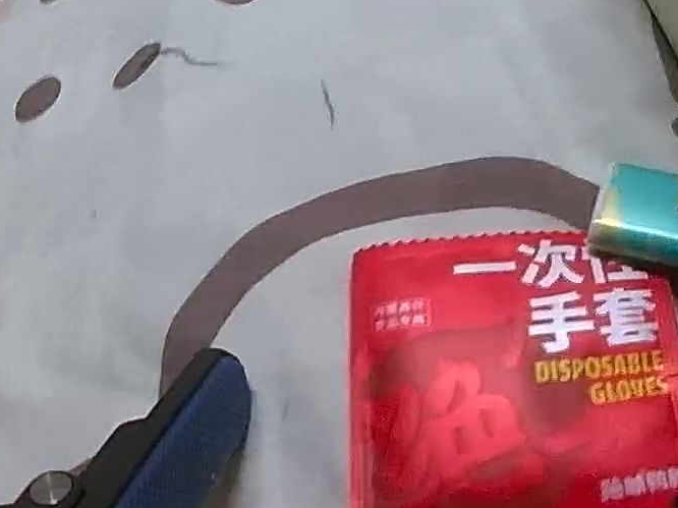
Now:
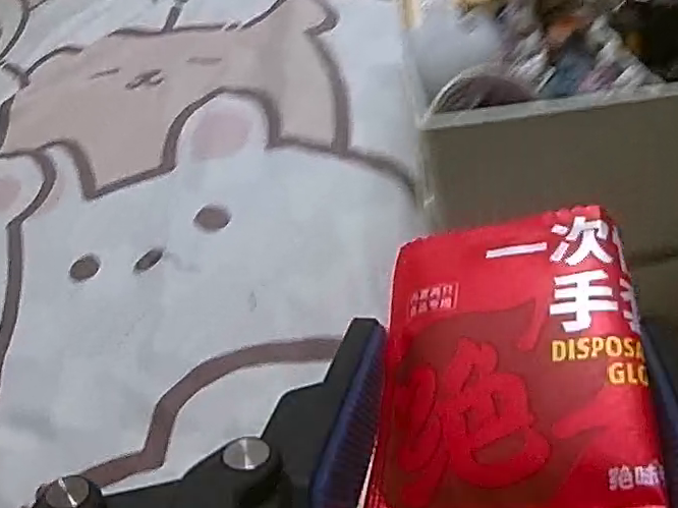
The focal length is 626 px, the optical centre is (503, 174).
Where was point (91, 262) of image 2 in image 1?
[48, 86]
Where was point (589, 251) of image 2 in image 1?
moved
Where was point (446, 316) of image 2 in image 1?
moved
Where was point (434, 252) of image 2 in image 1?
moved
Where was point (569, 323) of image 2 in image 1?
moved
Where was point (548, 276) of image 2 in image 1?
moved
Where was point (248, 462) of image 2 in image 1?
on the gripper
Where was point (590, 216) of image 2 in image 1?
moved
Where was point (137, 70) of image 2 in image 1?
out of view
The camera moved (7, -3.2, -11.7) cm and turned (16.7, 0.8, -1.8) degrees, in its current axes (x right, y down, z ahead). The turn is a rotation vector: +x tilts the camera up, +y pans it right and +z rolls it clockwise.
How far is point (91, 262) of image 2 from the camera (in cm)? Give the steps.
Same point in image 1: (48, 86)
Lens distortion: too large to triangulate
Depth: about 28.4 cm
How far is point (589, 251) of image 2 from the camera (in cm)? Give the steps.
Same point in image 1: it moved, so can't triangulate
Depth: about 11.5 cm
